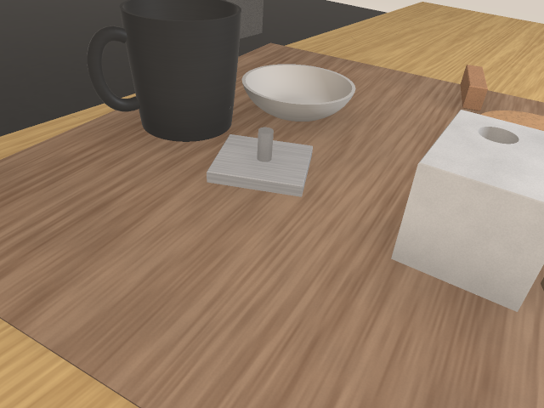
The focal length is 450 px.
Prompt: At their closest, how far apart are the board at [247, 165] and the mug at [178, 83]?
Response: ~15mm

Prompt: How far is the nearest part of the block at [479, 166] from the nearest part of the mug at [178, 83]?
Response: ~160mm

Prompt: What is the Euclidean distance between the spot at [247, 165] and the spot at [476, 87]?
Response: ~254mm

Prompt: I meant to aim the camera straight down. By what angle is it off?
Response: ~55°

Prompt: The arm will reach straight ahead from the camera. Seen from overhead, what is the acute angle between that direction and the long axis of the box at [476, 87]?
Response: ~15°

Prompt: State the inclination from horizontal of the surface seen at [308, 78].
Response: ~56°

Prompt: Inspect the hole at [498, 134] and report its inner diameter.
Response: ~21mm

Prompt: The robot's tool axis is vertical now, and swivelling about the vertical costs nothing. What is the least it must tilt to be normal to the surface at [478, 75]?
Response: ~0°

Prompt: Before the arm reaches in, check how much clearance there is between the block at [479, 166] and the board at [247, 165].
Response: ~69mm

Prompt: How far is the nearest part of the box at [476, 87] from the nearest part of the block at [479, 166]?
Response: ~173mm

